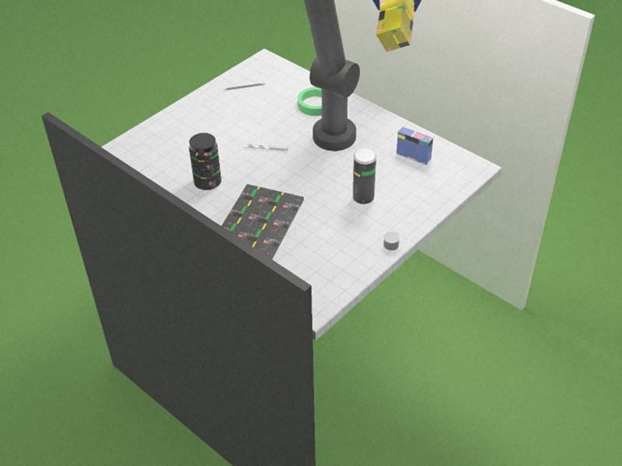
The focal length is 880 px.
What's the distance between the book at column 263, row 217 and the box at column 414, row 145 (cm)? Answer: 43 cm.
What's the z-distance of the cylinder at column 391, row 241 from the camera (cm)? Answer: 197 cm.
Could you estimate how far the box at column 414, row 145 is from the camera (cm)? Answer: 217 cm.
